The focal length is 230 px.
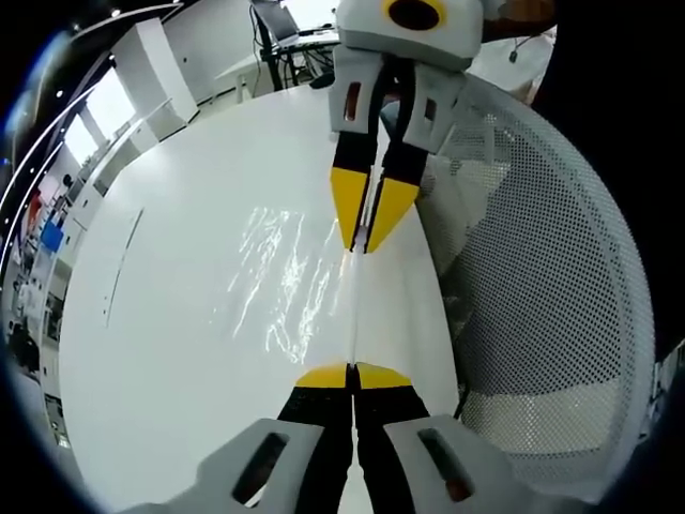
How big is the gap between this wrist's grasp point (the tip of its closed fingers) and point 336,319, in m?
0.090

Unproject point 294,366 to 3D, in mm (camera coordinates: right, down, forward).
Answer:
(-50, 105, 194)

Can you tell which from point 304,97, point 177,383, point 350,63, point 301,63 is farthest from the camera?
point 301,63

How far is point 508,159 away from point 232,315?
0.336m

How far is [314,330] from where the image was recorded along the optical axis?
21.0cm

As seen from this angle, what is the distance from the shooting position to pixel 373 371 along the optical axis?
0.312 feet

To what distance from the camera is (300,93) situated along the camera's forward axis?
52.0 centimetres

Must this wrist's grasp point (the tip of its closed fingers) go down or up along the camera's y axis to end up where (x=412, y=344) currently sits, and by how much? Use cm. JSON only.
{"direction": "down", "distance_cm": 3.1}

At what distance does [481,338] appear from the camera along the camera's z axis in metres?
0.185

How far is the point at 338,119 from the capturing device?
11.5 centimetres

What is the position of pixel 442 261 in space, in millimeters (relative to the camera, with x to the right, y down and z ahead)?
(109, 6, 245)

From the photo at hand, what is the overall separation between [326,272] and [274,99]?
1.969 feet

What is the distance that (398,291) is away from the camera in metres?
0.219

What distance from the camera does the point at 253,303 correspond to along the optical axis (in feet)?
0.756

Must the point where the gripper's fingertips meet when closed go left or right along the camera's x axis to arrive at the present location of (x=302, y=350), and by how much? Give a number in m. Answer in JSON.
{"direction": "left", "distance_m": 0.041}

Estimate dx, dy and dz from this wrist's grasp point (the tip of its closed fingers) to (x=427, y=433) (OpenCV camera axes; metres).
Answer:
(0.027, 0.004, -0.073)

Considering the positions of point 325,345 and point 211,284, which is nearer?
point 325,345

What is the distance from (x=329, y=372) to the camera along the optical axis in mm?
95

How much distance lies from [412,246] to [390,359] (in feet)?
0.397

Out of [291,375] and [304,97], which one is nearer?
[291,375]

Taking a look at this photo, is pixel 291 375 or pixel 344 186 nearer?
pixel 344 186

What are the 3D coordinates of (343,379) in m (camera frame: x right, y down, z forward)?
(-0.002, 0.053, 0.088)

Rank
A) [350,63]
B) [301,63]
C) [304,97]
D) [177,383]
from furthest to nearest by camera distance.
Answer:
[301,63]
[304,97]
[177,383]
[350,63]

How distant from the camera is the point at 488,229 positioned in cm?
19.6

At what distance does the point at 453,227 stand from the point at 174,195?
20.13 inches

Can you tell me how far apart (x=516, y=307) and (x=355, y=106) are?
20.1 centimetres

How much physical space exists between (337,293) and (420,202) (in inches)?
6.47
